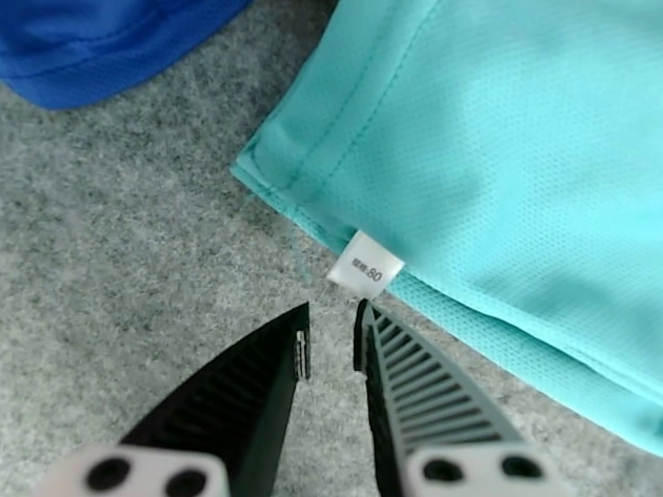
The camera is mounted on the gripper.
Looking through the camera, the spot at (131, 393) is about 15.3 centimetres away.
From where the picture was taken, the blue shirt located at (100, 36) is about 11.5 centimetres away.
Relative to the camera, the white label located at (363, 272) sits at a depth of 13.0 centimetres.
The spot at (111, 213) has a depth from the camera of 13.7 centimetres.
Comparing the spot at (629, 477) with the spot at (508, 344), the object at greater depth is the spot at (629, 477).
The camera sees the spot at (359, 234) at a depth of 12.8 centimetres.
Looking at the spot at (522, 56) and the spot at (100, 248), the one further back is the spot at (100, 248).
